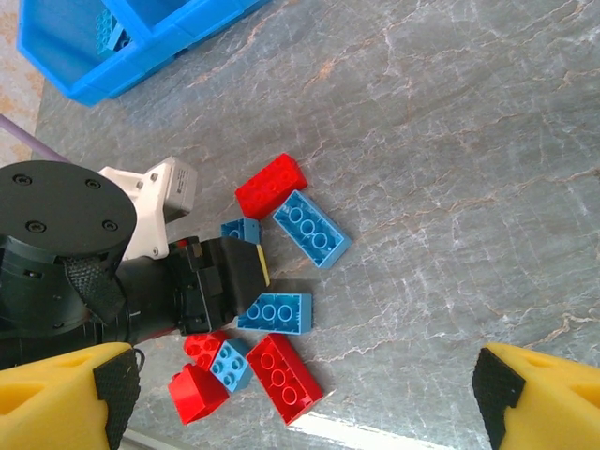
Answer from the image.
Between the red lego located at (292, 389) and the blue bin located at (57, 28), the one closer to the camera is the red lego.
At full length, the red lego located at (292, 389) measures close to 6.4 cm.
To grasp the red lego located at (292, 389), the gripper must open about 3.7 cm.
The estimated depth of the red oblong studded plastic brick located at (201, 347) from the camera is 34.1 cm.
